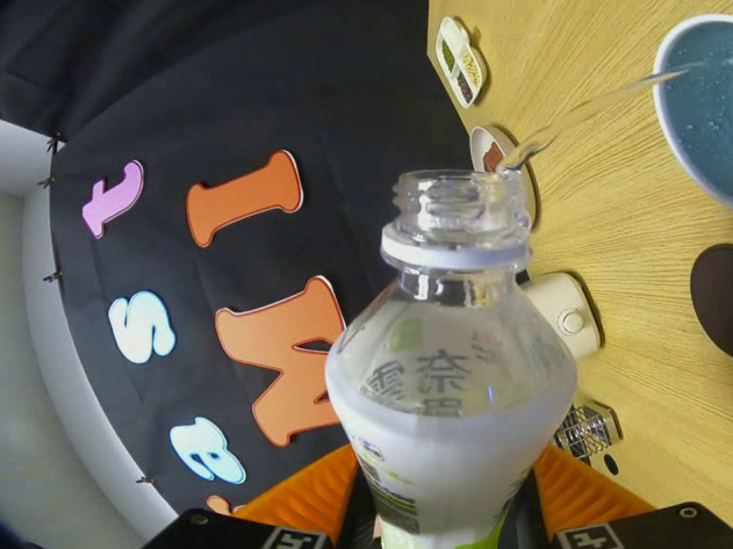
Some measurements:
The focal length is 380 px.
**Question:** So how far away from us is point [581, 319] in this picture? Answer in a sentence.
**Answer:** Seen from the camera, point [581, 319] lies at a depth of 415 millimeters.

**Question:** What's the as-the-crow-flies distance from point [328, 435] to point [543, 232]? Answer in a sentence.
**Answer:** A string stretched from point [328, 435] to point [543, 232] would measure 651 millimeters.

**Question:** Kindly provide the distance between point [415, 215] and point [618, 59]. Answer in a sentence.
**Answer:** Point [618, 59] lies at a distance from point [415, 215] of about 320 millimeters.

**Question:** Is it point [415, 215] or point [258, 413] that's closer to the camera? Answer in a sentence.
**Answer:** For point [415, 215] versus point [258, 413], closer to the camera is point [415, 215].

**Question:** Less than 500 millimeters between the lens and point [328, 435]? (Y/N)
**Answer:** N.

